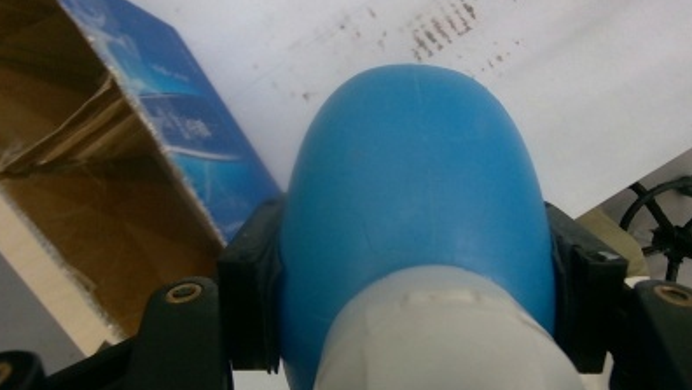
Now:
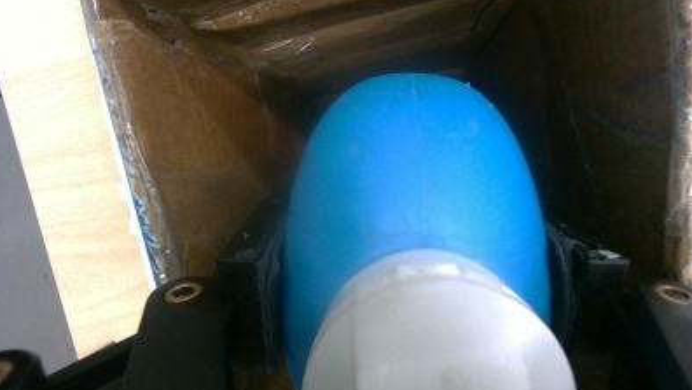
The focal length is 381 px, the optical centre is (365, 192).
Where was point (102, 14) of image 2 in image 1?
out of view
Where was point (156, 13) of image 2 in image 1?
[14, 170]
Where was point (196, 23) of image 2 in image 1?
[34, 164]
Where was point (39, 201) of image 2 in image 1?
[25, 275]
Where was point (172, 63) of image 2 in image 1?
[28, 184]
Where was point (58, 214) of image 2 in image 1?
[40, 278]
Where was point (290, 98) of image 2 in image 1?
[116, 166]
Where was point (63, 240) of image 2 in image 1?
[50, 292]
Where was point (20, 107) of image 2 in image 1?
out of view
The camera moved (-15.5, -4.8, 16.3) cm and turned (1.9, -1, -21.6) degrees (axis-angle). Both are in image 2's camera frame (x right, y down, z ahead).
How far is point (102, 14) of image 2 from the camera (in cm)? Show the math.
Same point in image 1: out of view, so can't triangulate
Estimated depth ≈ 7.2 cm
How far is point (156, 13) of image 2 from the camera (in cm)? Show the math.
Same point in image 1: (14, 170)
Lens distortion: small
Corrected for the turn = (14, 170) rotated by (-1.9, 1, 21.6) degrees = (58, 59)
Parallax in x = 58 − 156 = -98 px
Pixels from centre = 58 − 365 = -307 px
Depth = (focal length × move right − pixels from centre × move ahead) / parallax = (381 × (-15.5) − (-307) × 16.3) / (-98) = (-5905.5 − (-5004.1)) / (-98) = -901.4 / (-98) = 9.2 cm
